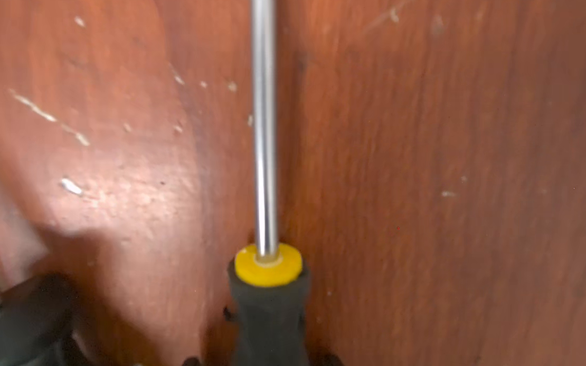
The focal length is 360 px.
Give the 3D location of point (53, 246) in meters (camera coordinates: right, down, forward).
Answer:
(-0.059, 0.015, 0.083)

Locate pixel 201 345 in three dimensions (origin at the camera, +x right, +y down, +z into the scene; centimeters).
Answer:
(-2.5, 4.1, 9.4)

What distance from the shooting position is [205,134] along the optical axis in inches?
2.88

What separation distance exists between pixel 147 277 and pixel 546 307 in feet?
0.311

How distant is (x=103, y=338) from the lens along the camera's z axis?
0.308 ft

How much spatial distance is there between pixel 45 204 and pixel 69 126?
0.80 inches

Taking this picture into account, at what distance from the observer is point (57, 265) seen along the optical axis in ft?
0.279

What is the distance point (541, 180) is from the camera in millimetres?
77

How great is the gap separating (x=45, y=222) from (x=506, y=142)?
0.103 metres

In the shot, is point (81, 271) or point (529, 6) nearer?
point (529, 6)

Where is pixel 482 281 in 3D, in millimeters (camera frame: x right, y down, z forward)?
(43, 21, 86)

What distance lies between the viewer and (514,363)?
95 mm

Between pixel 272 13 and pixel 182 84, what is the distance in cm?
2.2

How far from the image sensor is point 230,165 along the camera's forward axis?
0.248ft

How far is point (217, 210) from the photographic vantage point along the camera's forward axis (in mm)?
80

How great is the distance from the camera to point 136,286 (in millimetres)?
87

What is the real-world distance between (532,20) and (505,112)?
1.5 centimetres

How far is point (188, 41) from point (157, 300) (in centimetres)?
6.0

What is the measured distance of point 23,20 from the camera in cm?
6.5
